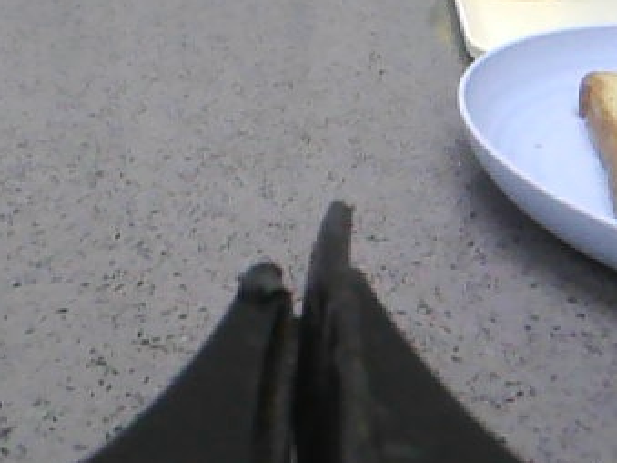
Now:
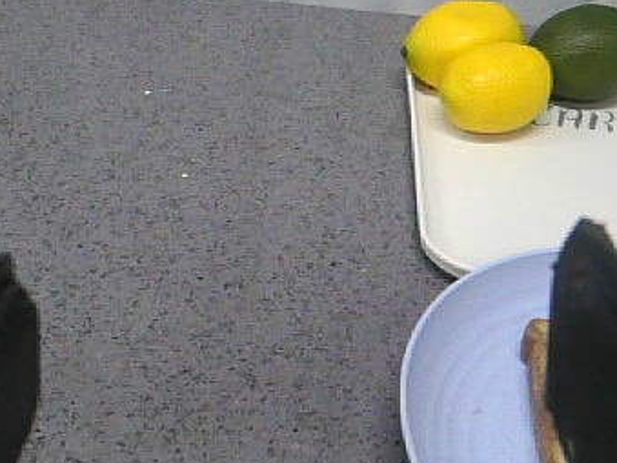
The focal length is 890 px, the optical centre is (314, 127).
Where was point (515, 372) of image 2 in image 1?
[574, 125]
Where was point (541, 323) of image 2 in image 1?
[597, 74]
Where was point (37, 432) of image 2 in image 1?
[96, 170]
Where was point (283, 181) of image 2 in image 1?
[326, 27]
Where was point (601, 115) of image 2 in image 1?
out of view
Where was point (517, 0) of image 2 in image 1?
out of view
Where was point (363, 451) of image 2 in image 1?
[424, 177]
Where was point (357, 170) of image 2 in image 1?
[399, 20]
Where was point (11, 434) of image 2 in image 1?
on the gripper
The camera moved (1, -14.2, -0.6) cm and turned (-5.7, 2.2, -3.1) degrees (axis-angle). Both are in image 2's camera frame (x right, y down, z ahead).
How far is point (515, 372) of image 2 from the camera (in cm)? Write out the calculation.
In image 1: (574, 125)
Lens distortion: small
With the camera's turn undone = (574, 125) rotated by (5.7, -2.2, 3.1) degrees = (540, 50)
Disparity in y = 50 - 372 = -322 px
Pixels from centre = 50 - 127 = -77 px
Depth = (focal length * move down - pixels from centre * move ahead) / disparity = (890 * (-14.2) - (-77) * (-0.6)) / (-322) = (-12638 - 46.2) / (-322) = -12684.2 / (-322) = 39.4 cm
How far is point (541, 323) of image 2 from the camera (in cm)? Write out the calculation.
In image 1: (597, 74)
Lens distortion: small
With the camera's turn undone = (597, 74) rotated by (5.7, -2.2, 3.1) degrees = (567, 0)
Disparity in y = 0 - 323 = -323 px
Pixels from centre = 0 - 127 = -127 px
Depth = (focal length * move down - pixels from centre * move ahead) / disparity = (890 * (-14.2) - (-127) * (-0.6)) / (-323) = (-12638 - 76.2) / (-323) = -12714.2 / (-323) = 39.4 cm
